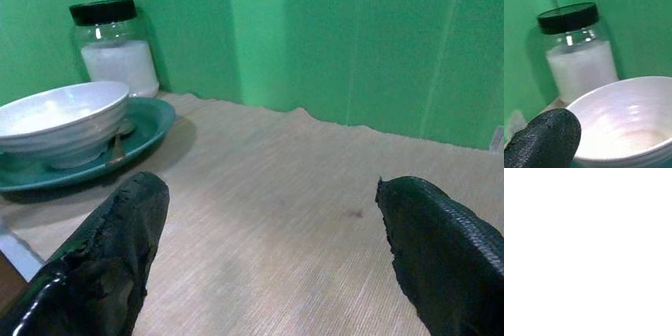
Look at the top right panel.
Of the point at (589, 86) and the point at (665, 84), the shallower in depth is the point at (665, 84).
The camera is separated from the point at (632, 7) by 46.4 cm.
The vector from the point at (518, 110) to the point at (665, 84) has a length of 23.7 cm.
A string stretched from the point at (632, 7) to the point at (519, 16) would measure 17.6 cm.
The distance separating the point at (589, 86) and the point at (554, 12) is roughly 12.3 cm.
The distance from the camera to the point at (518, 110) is 45.3 cm.
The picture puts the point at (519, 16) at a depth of 46.7 cm.
